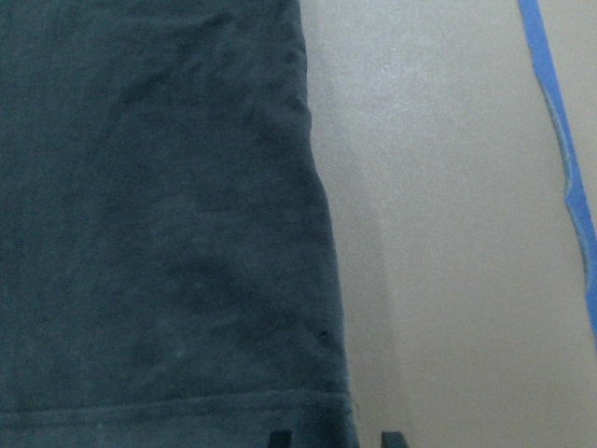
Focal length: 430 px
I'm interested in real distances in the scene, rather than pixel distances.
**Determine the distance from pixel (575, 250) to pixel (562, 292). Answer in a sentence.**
My estimate is 0.8 inches.

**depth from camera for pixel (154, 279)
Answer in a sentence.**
It's 6.9 inches away.

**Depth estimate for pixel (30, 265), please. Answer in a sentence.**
I'd say 7.2 inches.

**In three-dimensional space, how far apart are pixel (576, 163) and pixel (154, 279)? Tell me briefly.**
7.4 inches

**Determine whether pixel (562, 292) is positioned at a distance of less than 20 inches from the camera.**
yes

